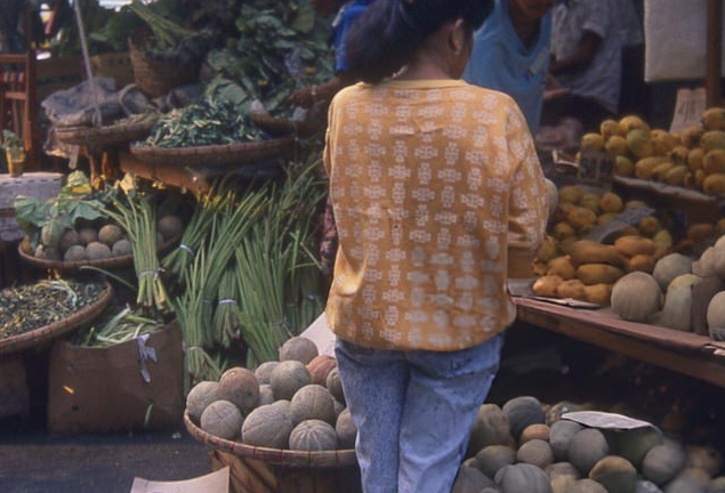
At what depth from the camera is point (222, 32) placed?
734 cm

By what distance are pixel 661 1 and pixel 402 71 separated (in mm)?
2271

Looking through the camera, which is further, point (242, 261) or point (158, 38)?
point (158, 38)

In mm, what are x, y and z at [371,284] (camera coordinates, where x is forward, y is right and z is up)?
(2855, 24, -110)

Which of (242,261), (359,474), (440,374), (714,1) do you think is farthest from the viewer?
(242,261)

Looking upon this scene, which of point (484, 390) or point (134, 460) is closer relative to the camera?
point (484, 390)

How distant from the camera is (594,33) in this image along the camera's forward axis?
6.47 m

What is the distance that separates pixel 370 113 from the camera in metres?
2.83

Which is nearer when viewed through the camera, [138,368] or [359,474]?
[359,474]

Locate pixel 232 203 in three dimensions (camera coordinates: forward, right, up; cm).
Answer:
(555, -73, 24)

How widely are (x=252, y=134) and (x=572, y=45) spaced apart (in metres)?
2.23

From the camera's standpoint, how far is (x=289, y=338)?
5191 mm

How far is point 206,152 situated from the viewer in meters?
5.31

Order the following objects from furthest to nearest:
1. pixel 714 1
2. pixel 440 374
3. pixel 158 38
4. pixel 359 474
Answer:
pixel 158 38 > pixel 714 1 > pixel 359 474 > pixel 440 374

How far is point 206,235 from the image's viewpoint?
5572mm

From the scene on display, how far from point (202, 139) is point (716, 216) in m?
2.89

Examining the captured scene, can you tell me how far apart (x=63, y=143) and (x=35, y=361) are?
221cm

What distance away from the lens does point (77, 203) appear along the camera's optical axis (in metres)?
5.97

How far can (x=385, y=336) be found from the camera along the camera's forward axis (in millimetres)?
2831

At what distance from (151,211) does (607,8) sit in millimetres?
3166

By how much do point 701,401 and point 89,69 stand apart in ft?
17.2

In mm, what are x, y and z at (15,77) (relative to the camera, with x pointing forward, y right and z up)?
(7985, -2812, 1373)

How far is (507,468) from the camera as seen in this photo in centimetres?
304
